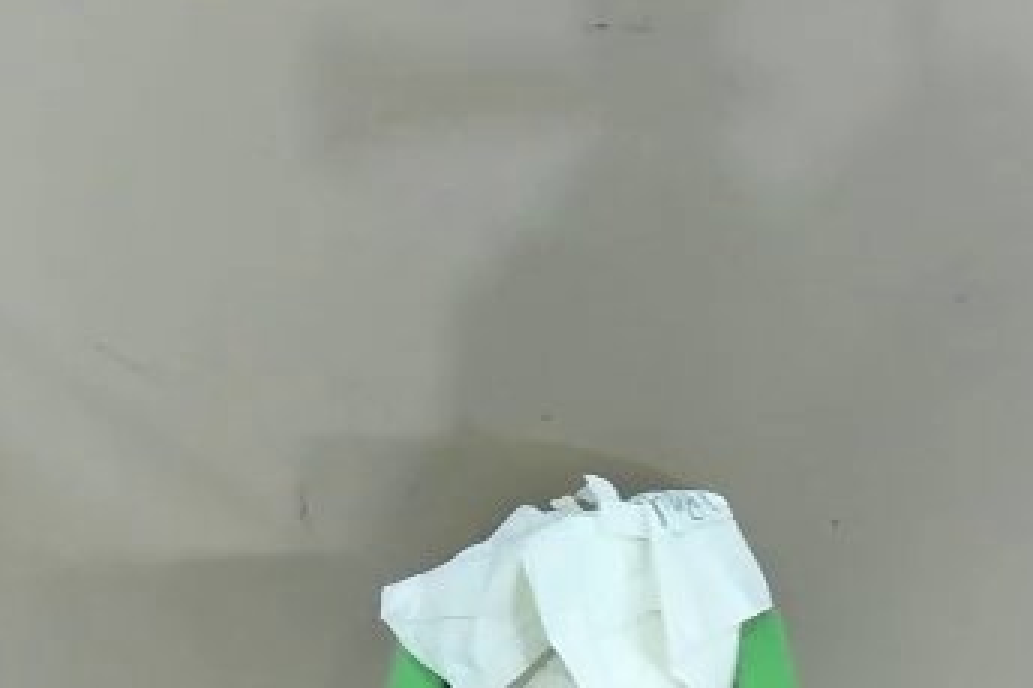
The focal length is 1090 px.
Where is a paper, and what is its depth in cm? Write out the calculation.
Position in the image: (584, 635)
Edge pixels: (382, 595), (729, 681)
Span in pixels = √((729 - 382)² + (681 - 595)²) = 357 px
True span ≈ 4.2 cm
Depth = focal length · true span / span in pixels = 1090 · 4.2 / 357 = 12.8 cm
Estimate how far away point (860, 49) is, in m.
0.135
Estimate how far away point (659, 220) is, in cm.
14.1
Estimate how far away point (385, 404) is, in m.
0.149
